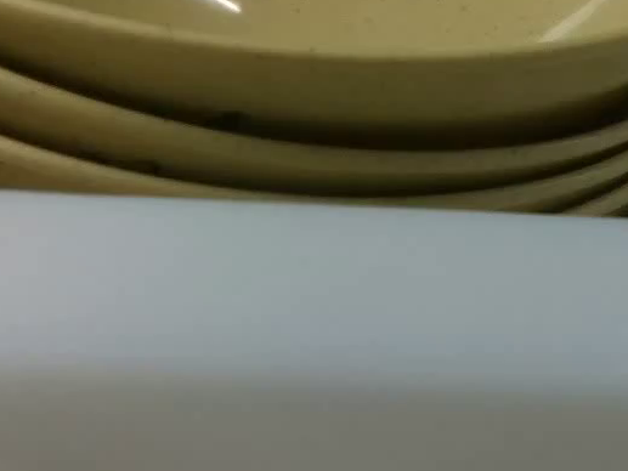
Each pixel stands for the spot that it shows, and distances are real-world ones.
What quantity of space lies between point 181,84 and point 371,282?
0.242ft

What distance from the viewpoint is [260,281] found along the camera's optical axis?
0.353ft

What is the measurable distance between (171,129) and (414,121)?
39 millimetres

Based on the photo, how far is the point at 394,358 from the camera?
3.91 inches

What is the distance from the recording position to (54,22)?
0.546 ft

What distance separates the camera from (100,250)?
4.42 inches

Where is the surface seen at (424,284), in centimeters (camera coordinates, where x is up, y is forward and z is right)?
(-0.5, 10.7, 1.1)

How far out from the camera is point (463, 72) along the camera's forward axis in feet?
0.577

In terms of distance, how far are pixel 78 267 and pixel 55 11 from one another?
72mm

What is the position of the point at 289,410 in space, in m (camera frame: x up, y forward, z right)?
(-0.016, 0.101, -0.002)

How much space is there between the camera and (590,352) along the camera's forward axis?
0.324 ft

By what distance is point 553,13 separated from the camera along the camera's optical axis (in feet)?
0.956

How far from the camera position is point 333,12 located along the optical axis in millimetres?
330

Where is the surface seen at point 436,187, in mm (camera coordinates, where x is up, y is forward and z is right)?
(8, 188, 21)

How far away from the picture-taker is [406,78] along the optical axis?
0.172 metres

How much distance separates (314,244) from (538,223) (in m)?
0.024

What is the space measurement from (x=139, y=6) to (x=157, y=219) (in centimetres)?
21.8
